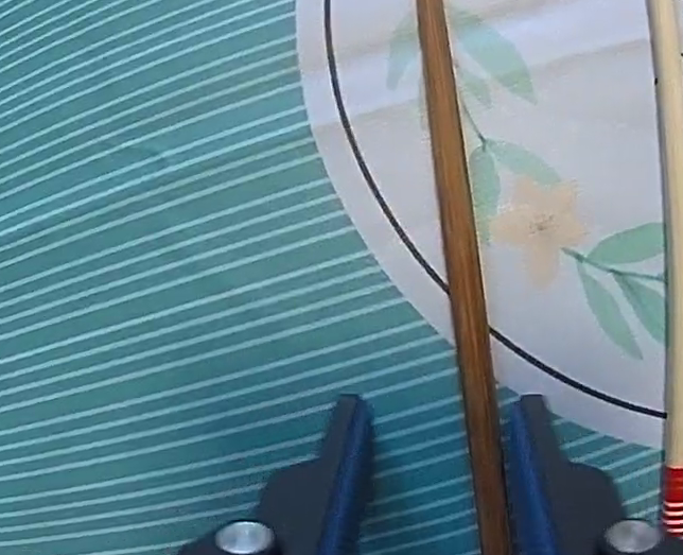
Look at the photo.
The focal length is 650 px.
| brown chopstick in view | 1 |
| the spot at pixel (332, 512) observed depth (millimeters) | 85 |
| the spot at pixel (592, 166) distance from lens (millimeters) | 106 |
